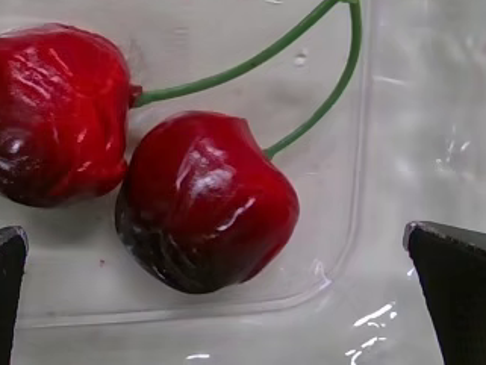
<question>Is the red cherry at (x=206, y=211) small enough across to fit a 0.05 m opening? Answer yes or no.</question>
<answer>yes</answer>
